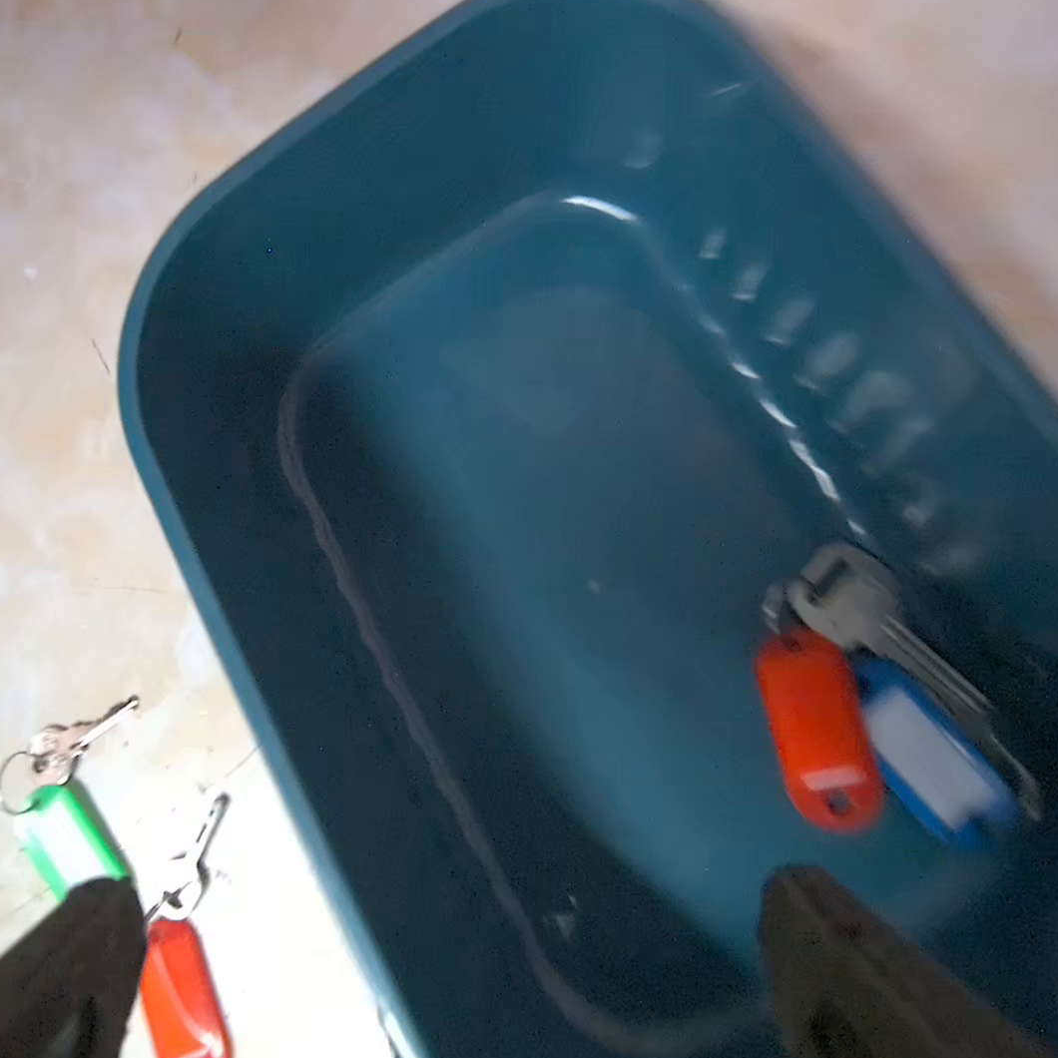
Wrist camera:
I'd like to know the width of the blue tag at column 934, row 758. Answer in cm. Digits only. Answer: 2.2
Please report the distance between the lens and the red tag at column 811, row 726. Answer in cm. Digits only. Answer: 17.3
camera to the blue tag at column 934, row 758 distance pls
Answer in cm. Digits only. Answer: 17.2
